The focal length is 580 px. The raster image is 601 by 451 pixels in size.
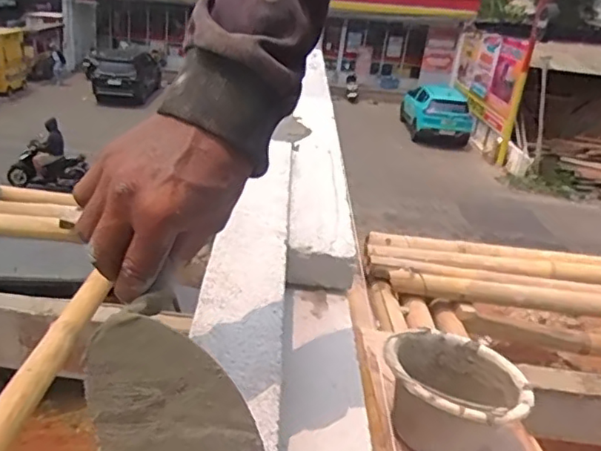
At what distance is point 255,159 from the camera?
1.163ft

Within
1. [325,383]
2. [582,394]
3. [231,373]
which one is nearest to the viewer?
[231,373]

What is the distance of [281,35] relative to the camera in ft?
1.116

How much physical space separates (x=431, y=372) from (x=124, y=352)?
3.265ft

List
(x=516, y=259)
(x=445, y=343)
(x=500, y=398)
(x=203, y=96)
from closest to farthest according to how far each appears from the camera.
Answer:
(x=203, y=96) → (x=500, y=398) → (x=445, y=343) → (x=516, y=259)

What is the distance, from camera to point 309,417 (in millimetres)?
448

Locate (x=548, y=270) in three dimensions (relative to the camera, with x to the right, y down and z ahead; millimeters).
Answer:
(716, 134, 1806)

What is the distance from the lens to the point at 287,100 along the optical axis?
36.2 cm

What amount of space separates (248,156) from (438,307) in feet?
4.647

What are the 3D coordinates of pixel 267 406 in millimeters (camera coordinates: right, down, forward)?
(-23, 121, 385)

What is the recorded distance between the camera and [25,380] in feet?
3.463

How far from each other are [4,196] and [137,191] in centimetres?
168.1

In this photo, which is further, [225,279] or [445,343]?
[445,343]

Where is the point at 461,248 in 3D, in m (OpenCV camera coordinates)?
(0.490, 0.074, 1.875)

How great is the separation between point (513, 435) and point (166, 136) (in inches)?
41.15

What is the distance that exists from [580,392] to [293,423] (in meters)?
2.445

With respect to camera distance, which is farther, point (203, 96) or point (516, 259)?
point (516, 259)

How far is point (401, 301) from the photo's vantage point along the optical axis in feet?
5.431

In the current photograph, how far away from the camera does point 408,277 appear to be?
1694 mm

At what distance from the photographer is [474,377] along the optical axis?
1.149 meters

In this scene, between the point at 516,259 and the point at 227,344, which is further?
the point at 516,259

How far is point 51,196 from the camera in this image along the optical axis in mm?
1765

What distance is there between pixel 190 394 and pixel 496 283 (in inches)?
59.66
